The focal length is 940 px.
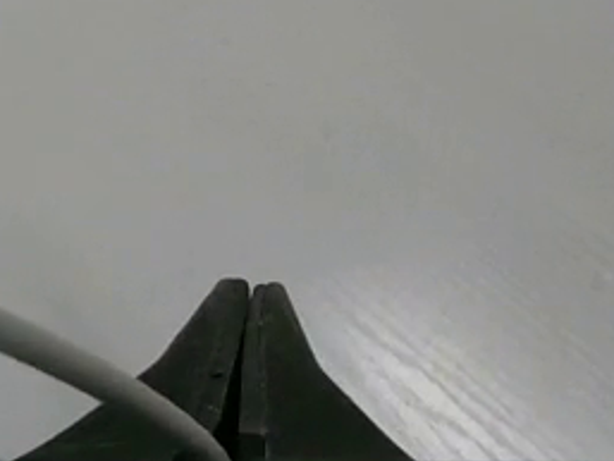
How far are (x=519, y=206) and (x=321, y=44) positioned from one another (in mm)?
116

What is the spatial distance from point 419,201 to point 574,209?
0.052 metres

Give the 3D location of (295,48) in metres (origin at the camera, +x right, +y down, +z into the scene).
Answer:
(-0.005, -0.074, 0.380)

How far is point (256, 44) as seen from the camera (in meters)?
0.391

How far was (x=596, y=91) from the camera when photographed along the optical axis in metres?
0.315

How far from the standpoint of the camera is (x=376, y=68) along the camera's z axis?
35.8 cm

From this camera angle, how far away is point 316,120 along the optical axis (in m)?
0.357

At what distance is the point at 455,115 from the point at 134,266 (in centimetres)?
13.2

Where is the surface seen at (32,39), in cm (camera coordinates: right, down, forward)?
(-13.5, -9.4, 45.5)

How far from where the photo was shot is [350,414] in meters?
0.093

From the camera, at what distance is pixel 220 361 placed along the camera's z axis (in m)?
0.107

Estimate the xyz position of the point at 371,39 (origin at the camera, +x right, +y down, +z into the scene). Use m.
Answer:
(0.025, -0.075, 0.366)

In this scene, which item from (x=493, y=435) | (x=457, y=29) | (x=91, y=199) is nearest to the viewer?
(x=493, y=435)

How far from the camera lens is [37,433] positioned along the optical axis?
33.6 cm

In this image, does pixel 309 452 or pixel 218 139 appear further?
pixel 218 139

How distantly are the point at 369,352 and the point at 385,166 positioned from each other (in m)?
0.070

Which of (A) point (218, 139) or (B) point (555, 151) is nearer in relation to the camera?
(B) point (555, 151)

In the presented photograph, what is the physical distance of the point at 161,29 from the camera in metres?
0.419

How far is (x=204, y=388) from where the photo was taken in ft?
0.325

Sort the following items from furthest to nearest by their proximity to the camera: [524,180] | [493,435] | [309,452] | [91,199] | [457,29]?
[91,199]
[457,29]
[524,180]
[493,435]
[309,452]

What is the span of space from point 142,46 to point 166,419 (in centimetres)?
35.0

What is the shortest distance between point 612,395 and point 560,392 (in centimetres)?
1.4

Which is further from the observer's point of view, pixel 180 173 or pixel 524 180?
pixel 180 173
